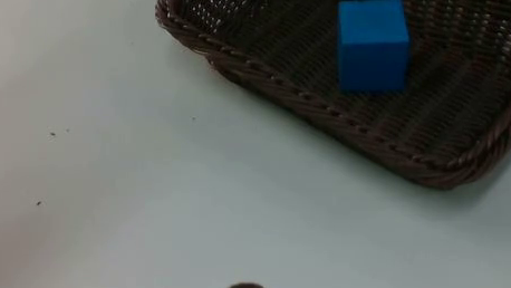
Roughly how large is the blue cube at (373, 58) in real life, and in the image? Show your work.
True size ≈ 6.9 cm
Edge pixels: (373, 0), (373, 92)
Size in the image = 92 − 0 = 92 px
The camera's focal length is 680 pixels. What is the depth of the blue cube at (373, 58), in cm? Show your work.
Depth = focal length × true size / size in the image = 680 × 6.9 / 92 = 51.0 cm
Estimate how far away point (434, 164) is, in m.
0.43
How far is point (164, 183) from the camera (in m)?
0.49
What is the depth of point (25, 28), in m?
0.61
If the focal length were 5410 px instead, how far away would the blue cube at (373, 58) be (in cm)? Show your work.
Depth = focal length × true size / size in the image = 5410 × 6.9 / 92 = 405.8 cm
